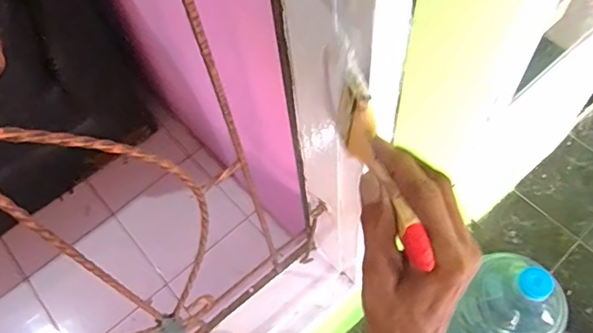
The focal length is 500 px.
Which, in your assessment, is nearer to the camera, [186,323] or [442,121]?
[442,121]

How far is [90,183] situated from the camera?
1.567 m

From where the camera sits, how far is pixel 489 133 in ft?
5.068

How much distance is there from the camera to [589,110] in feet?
5.851

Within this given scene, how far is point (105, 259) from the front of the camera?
1.532m

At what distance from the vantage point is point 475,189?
1.510m

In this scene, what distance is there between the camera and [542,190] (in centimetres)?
166.2

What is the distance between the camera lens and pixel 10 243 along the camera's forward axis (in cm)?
152.9

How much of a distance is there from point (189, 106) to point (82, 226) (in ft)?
1.685

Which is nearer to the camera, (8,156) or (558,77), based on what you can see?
(8,156)

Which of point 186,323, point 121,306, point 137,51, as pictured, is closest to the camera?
point 186,323

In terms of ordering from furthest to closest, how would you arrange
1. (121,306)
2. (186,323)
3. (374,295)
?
1. (121,306)
2. (186,323)
3. (374,295)

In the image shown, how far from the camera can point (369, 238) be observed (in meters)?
0.311

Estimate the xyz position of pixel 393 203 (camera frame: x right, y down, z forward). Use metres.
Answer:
(0.060, 0.023, 0.309)

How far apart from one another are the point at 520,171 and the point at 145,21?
1.209 m

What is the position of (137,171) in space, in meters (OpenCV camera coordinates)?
(-0.500, 0.015, 1.584)

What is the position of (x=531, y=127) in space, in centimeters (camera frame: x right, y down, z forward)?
(76.0, -12.5, 163.1)

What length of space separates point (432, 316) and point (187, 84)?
116.6 centimetres

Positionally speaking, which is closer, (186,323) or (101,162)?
(186,323)

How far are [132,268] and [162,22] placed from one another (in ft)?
2.443

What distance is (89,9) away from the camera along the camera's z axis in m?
1.179

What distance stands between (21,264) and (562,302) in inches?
56.49

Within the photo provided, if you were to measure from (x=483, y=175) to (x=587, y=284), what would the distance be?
442 mm
